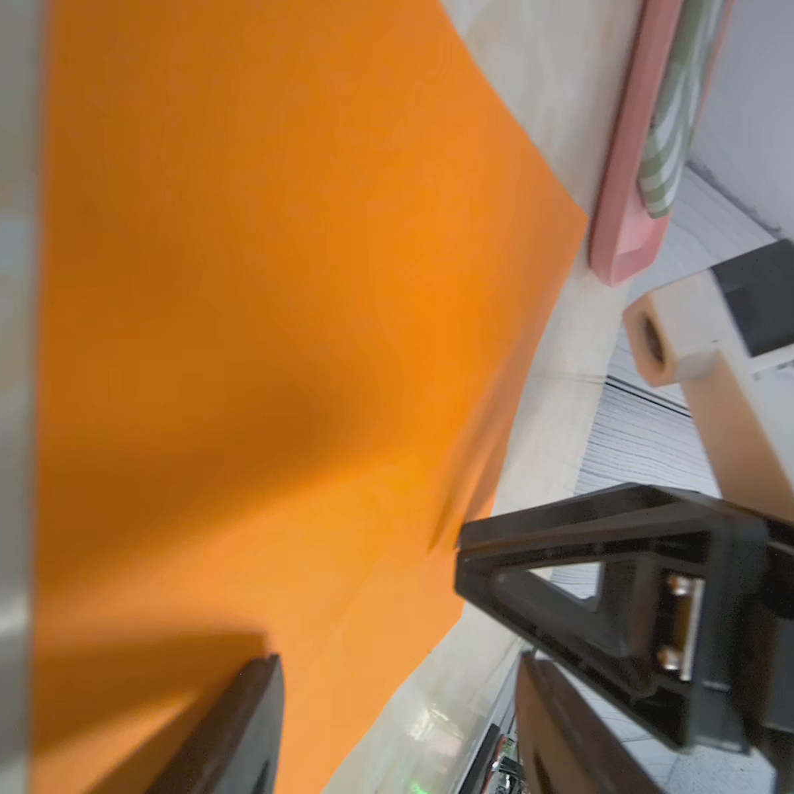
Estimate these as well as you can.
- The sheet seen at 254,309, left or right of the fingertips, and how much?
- I'd say 0.020 m to the left.
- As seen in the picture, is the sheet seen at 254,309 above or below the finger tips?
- The sheet seen at 254,309 appears above the finger tips in the picture.
